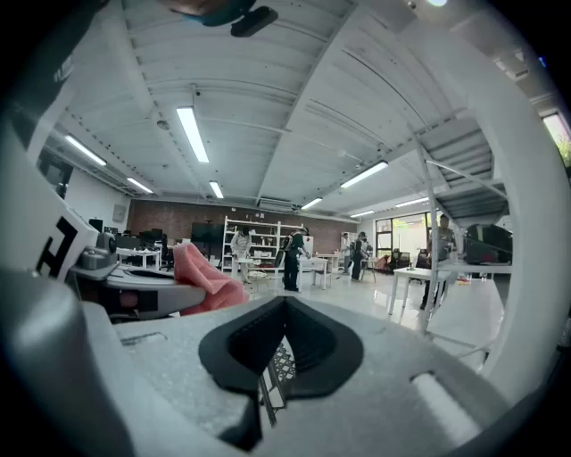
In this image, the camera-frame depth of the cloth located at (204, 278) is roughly 0.12 meters.
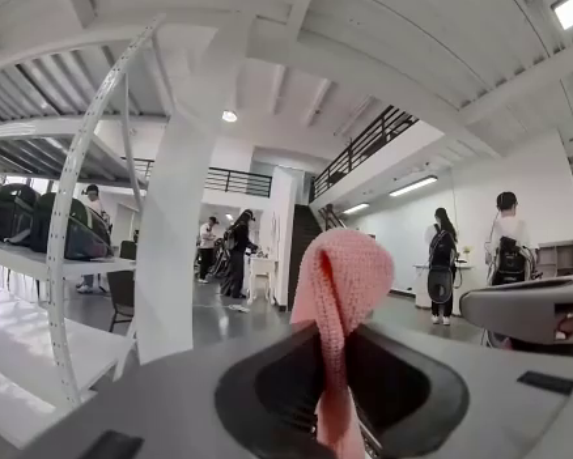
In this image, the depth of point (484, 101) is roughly 1.21 meters.
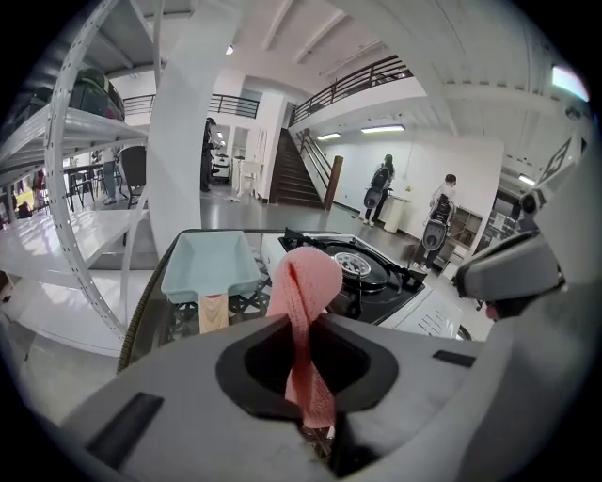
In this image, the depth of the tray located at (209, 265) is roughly 0.29 meters.
